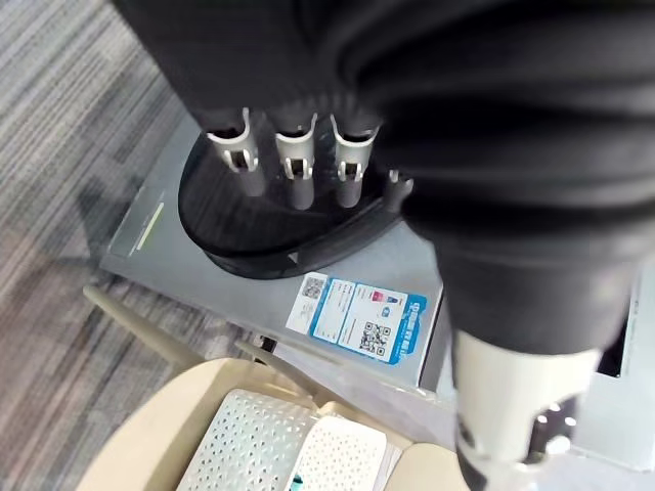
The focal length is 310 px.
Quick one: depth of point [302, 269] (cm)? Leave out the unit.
33.6
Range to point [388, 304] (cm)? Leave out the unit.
27.5
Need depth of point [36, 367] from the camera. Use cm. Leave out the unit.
56.0
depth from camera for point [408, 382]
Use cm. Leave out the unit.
24.0
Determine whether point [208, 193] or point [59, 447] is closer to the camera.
point [208, 193]
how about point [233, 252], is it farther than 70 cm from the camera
nope
